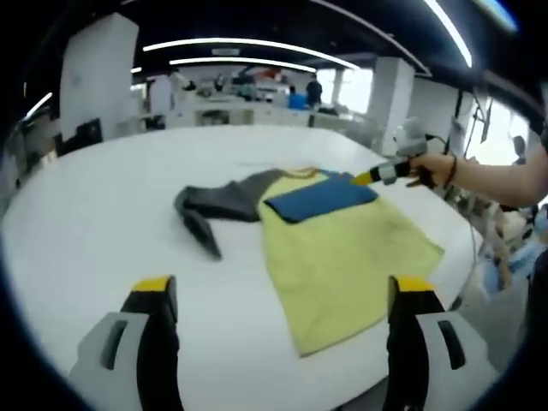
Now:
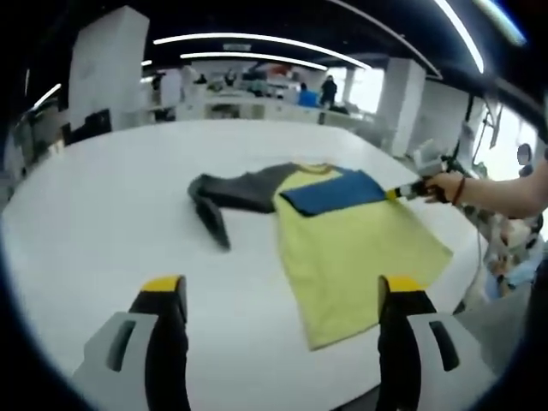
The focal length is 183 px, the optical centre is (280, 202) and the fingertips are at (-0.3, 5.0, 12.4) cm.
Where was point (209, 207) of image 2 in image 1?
[195, 219]
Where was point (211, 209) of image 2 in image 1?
[198, 220]
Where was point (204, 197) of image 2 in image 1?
[189, 209]
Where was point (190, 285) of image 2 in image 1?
[179, 287]
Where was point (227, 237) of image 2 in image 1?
[215, 246]
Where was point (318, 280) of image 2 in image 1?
[305, 287]
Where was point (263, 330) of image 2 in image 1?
[252, 338]
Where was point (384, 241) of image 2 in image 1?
[372, 244]
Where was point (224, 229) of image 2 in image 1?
[213, 239]
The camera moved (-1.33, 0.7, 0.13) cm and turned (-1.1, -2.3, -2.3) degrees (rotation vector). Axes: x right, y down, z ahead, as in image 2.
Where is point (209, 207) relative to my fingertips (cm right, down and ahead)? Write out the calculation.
Match in image 1: (195, 219)
Lens distortion: small
With the camera's turn undone = (195, 219) rotated by (1.1, 2.3, 2.3) degrees = (203, 212)
Parallax in x = 203 - 209 = -6 px, too small to triangulate
Depth ~ 27.6 cm
Right of the camera ~ -11.4 cm
Down from the camera ~ 0.8 cm
From the fingertips = (right, down, depth) - fingertips = (-11.4, 0.8, 27.6) - (-0.3, 5.0, 12.4) = (-11.1, -4.2, 15.2) cm
Between the fingers? no
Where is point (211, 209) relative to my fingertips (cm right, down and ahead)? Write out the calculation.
Match in image 1: (198, 220)
Lens distortion: small
With the camera's turn undone = (198, 220) rotated by (1.1, 2.3, 2.3) degrees = (206, 213)
Parallax in x = 206 - 211 = -5 px, too small to triangulate
Depth ~ 27.4 cm
Right of the camera ~ -10.9 cm
Down from the camera ~ 1.0 cm
From the fingertips = (right, down, depth) - fingertips = (-10.9, 1.0, 27.4) - (-0.3, 5.0, 12.4) = (-10.6, -4.0, 15.0) cm
Between the fingers? no
